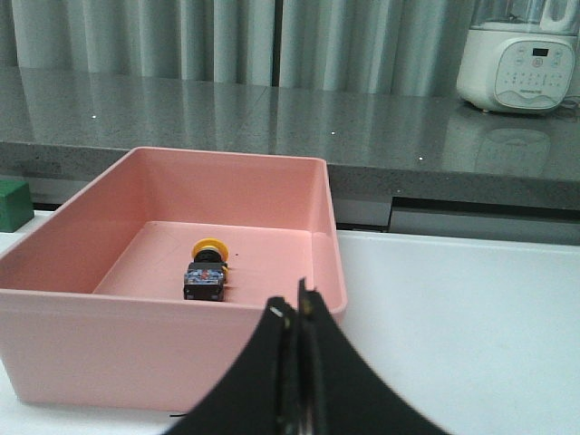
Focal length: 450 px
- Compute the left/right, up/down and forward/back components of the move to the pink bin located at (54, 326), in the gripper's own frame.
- Left: 152 mm / down: 101 mm / forward: 143 mm.
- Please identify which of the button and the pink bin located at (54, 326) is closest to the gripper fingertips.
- The pink bin.
